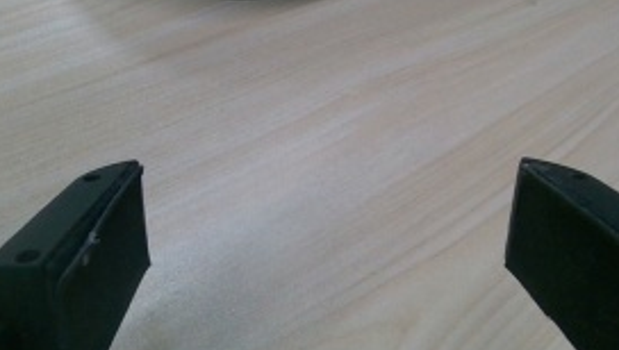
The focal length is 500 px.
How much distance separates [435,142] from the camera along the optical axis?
187mm

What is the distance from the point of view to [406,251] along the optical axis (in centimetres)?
16.2

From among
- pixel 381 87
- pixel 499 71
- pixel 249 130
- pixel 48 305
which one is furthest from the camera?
pixel 499 71

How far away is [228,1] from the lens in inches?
7.71

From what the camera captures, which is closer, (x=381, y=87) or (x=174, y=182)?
(x=174, y=182)

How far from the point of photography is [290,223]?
0.511 feet

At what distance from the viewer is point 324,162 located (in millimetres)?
170

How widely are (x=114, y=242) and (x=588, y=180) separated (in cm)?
8.2

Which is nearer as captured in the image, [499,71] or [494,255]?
[494,255]

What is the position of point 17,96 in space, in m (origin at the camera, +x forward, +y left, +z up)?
(0.152, 0.094, 0.025)

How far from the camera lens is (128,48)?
172 millimetres

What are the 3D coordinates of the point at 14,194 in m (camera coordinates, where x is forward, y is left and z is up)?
(0.137, 0.085, -0.006)

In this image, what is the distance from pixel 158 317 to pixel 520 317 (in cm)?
11.1

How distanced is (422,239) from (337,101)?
5.9 cm

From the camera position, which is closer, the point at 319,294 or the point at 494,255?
the point at 319,294

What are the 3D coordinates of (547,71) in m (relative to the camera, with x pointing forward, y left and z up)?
(0.225, -0.106, 0.046)

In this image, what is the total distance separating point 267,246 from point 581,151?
0.452 ft

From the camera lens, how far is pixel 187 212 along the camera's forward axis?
149mm

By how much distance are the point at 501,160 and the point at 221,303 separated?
0.389 ft

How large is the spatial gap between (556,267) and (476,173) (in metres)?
0.102

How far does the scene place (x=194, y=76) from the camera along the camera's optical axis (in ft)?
0.569

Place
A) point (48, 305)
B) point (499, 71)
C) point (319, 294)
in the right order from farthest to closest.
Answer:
point (499, 71) > point (319, 294) > point (48, 305)

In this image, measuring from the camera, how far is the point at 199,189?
0.503 ft
